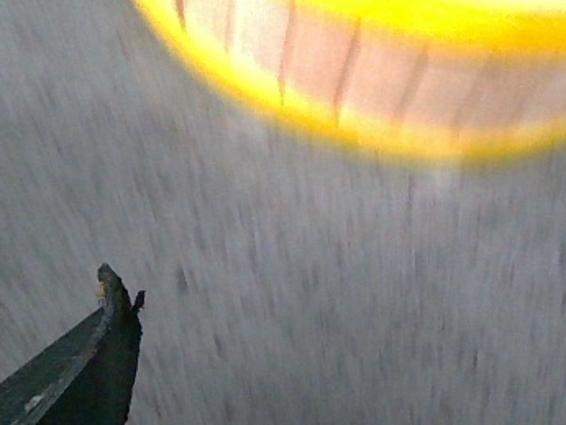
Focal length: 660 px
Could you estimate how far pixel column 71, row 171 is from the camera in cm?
approx. 18 cm
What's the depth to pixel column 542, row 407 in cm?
approx. 16 cm
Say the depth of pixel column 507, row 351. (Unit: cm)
approx. 17 cm
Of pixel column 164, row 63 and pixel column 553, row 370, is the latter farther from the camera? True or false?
false
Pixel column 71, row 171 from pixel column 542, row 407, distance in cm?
approx. 14 cm
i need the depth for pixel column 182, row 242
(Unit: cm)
approx. 17 cm
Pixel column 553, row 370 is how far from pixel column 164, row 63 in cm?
approx. 14 cm
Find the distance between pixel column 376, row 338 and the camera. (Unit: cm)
approx. 17 cm
